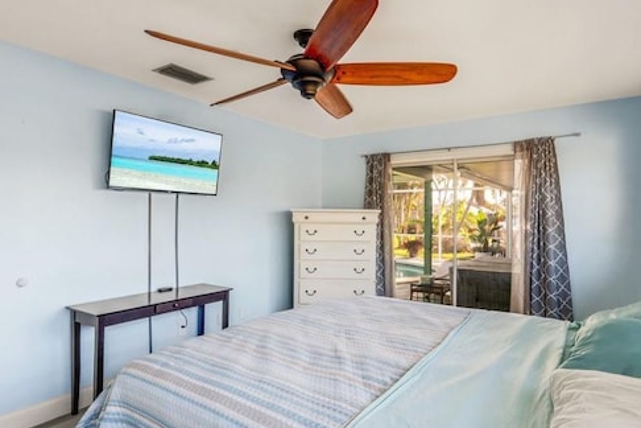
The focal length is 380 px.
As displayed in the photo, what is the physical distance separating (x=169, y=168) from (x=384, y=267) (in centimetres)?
260

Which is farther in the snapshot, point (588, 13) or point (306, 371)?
point (588, 13)

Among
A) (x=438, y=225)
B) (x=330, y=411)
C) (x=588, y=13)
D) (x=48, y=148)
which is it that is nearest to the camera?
(x=330, y=411)

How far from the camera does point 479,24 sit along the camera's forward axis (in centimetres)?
215

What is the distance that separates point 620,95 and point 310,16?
2929mm

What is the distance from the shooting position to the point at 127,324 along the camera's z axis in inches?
124

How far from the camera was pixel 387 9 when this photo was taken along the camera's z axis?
2.02 meters

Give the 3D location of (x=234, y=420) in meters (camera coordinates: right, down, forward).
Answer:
(-0.27, 0.65, 1.20)

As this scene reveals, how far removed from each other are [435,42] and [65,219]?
2776mm

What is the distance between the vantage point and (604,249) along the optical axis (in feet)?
11.1

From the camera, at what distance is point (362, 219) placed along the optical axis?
14.1 feet

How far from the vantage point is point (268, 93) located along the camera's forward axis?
11.2ft

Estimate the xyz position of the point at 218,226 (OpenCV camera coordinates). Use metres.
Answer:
(-1.01, 0.13, 3.87)

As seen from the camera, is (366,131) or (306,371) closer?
(306,371)

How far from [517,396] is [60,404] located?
2.97 metres

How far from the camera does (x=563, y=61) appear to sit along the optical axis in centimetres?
261

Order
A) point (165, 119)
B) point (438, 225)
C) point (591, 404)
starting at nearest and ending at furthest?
point (591, 404) → point (165, 119) → point (438, 225)

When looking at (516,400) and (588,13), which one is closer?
(516,400)

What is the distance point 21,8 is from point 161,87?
1.22 m

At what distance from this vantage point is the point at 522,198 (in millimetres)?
3720

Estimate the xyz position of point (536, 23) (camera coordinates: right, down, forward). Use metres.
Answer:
(1.22, -1.07, 2.12)

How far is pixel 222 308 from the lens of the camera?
375 centimetres

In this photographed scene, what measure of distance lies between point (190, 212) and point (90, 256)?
92cm
